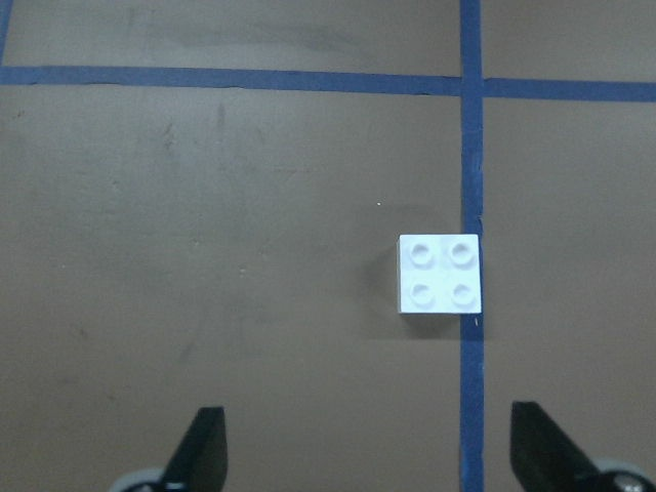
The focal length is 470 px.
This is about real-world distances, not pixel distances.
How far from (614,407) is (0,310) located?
0.276 meters

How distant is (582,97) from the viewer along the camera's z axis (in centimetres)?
22.5

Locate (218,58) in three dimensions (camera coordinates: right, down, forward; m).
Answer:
(-0.057, -0.091, 0.235)

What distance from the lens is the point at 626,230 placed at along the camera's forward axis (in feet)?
0.703

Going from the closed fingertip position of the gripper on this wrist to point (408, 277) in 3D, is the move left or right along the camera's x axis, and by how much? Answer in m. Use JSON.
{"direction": "right", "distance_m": 0.020}

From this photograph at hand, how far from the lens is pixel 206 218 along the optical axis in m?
0.221

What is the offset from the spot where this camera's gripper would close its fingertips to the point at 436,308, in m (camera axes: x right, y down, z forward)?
(0.030, -0.034, 0.032)

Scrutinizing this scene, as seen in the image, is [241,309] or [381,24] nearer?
[241,309]

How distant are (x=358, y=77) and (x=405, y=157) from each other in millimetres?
46

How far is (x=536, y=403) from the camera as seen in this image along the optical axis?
0.203m

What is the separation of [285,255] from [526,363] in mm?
116

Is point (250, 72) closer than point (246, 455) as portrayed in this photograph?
No

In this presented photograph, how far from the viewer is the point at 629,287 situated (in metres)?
0.210

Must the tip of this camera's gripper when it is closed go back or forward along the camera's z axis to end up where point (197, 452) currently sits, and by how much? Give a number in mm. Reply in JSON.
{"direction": "back", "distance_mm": 42}

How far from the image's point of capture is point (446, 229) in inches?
8.55

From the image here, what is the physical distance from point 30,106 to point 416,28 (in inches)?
7.69

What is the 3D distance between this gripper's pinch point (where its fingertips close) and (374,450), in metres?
0.051

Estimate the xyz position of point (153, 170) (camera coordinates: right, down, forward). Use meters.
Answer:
(-0.086, -0.034, 0.226)

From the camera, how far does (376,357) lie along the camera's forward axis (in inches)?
8.20

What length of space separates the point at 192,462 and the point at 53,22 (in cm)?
23.7

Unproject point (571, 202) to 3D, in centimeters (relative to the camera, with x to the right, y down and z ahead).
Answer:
(10.9, -1.9, 21.7)

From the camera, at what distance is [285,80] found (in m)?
0.232

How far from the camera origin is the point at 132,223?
22.2 cm

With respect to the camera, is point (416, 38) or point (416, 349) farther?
point (416, 38)

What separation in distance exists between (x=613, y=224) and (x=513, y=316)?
63 mm
